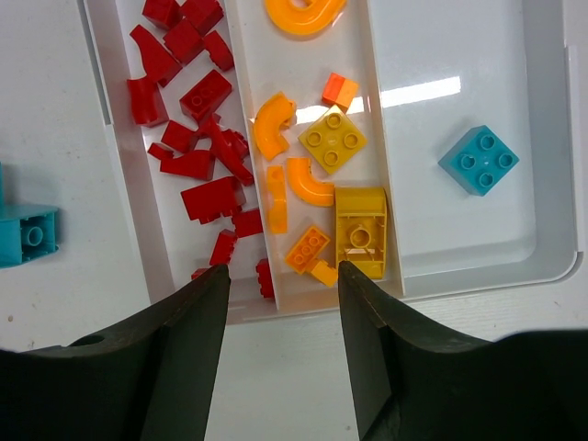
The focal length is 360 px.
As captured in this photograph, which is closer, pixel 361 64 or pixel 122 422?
pixel 122 422

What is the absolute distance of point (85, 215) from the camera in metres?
0.27

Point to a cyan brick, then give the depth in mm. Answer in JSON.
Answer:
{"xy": [27, 234], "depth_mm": 236}

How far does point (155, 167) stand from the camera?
0.25m

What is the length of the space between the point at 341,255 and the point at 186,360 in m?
0.16

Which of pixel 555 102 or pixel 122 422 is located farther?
pixel 555 102

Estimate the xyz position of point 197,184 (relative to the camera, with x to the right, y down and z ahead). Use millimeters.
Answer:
(-68, -27, 252)

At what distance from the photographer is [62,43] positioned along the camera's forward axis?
251 mm

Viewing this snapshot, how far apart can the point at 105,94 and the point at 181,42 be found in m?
0.06

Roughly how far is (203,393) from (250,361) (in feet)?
0.62

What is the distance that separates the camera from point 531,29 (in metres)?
0.22

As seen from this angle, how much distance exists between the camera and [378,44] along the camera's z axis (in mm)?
233

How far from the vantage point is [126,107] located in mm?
230

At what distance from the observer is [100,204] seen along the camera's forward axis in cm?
27.0

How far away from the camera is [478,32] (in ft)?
0.75

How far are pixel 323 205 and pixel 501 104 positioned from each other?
133 mm

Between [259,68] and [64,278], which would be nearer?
[259,68]

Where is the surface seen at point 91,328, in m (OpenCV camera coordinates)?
(-0.164, 0.085, 0.289)
